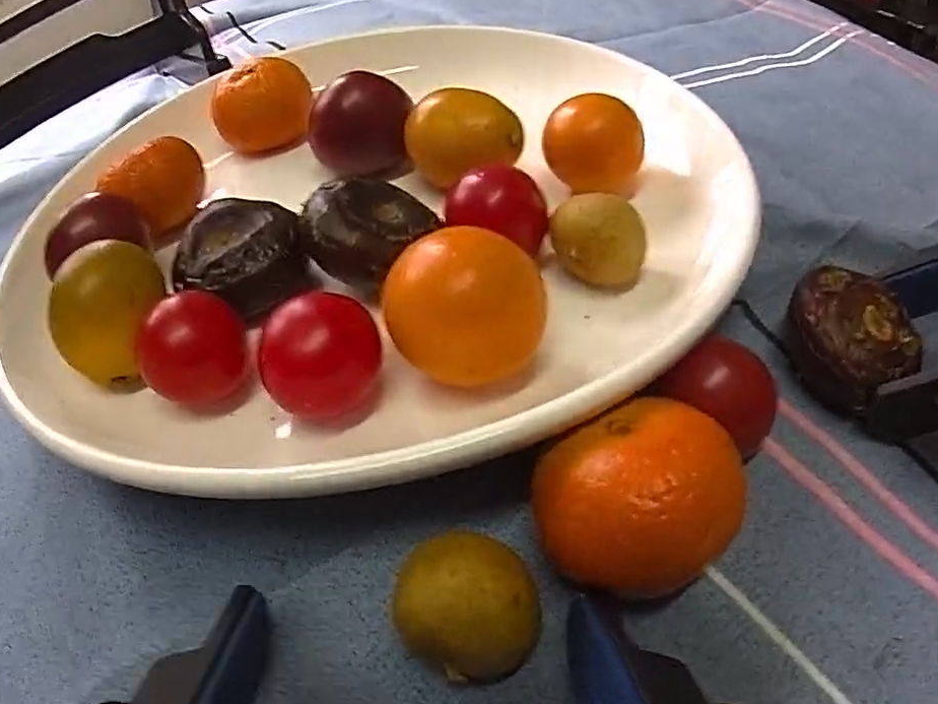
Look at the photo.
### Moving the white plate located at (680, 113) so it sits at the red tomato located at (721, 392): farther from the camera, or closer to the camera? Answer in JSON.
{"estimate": "closer"}

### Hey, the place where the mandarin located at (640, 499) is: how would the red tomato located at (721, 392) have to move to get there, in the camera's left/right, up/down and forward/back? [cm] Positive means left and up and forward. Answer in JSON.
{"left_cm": 2.7, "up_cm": -2.1, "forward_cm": -2.1}

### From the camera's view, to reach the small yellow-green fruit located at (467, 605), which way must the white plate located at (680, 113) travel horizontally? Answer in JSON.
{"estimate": "left"}

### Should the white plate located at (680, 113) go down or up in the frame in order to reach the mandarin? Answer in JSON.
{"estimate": "down"}

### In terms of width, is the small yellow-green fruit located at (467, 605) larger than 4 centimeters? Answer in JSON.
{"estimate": false}

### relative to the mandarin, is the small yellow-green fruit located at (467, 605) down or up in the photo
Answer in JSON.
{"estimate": "down"}

